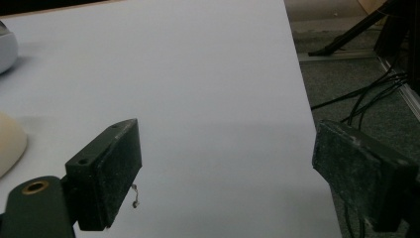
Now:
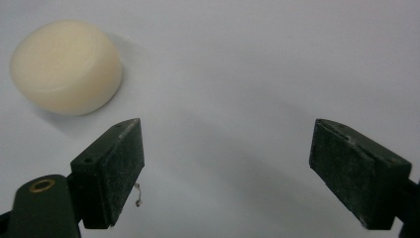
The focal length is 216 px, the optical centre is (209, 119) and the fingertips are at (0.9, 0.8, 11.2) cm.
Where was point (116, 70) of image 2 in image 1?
[21, 141]
